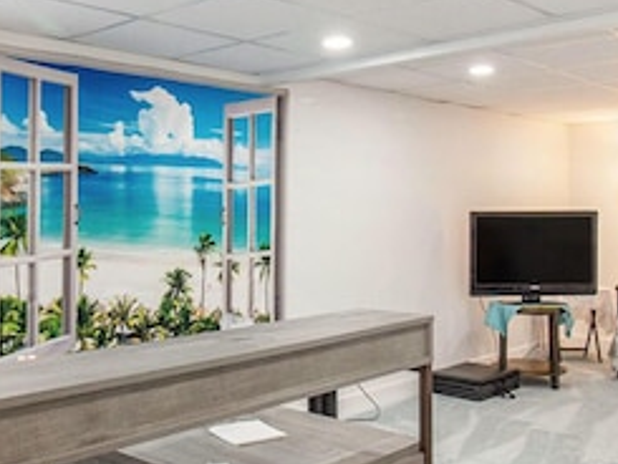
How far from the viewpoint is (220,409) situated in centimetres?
166

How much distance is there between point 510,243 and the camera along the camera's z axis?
671 centimetres

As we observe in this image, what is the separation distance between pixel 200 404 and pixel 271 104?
3.64m

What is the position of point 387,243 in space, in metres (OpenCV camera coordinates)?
(0.60, 0.09, 5.99)

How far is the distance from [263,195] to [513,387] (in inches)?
105

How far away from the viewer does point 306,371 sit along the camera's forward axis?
1.90 metres

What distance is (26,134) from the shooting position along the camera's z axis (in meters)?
3.82

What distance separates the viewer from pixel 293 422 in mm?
2415

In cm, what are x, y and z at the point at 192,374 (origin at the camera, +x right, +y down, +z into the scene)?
(-25, 30, 159)

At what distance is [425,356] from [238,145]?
2.99 metres

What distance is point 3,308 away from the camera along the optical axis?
3.76m

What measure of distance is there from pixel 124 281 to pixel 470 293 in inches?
134

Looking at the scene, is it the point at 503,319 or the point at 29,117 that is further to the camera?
the point at 503,319

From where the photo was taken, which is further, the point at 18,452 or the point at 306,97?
the point at 306,97

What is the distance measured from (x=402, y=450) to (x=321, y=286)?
3.27 m

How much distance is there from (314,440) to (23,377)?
1.05 metres

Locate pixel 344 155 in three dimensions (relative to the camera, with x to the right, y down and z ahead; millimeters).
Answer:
(244, -563, 5570)

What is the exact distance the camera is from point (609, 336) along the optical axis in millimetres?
7772

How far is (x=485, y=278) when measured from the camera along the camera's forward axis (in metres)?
6.67

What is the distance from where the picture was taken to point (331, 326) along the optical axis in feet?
6.99

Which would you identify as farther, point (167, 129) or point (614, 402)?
point (614, 402)

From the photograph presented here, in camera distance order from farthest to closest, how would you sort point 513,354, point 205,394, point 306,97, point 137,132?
1. point 513,354
2. point 306,97
3. point 137,132
4. point 205,394

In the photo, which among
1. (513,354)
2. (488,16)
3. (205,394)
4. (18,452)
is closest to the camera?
(18,452)
